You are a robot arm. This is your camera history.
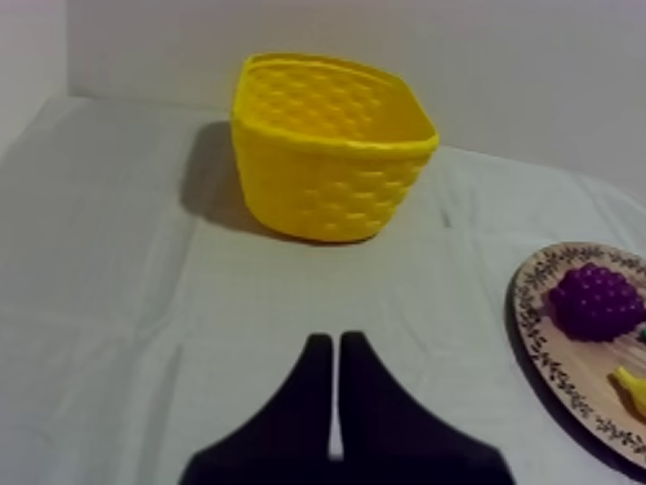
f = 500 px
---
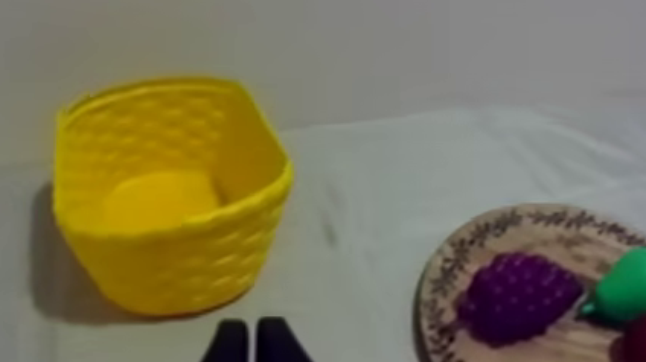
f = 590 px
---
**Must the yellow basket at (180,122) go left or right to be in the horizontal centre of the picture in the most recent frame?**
right

